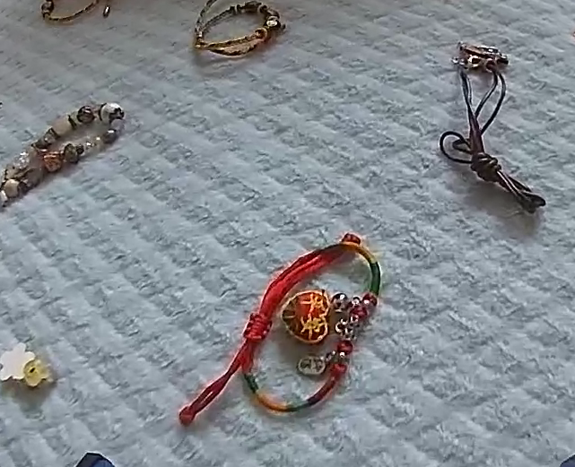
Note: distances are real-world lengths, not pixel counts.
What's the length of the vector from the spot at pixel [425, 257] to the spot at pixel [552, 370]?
66 mm
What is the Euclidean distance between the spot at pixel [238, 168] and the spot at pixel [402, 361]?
118 mm
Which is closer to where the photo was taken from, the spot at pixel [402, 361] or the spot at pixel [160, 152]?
the spot at pixel [402, 361]
